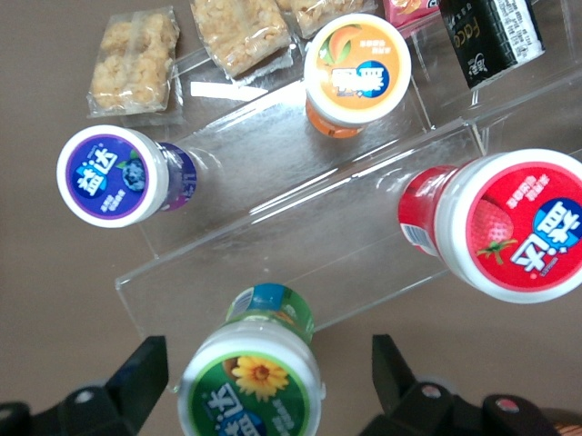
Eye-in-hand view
Query: To extend this photo's scene beyond the gripper, continuing away from the red-lidded bottle seen at (508,228), should I add canvas on the left or right edge?
Result: Left
Query: If I push the red-lidded bottle seen at (508,228) from its left side, will it move toward the centre or away from the centre of the photo?
Result: Away from the centre
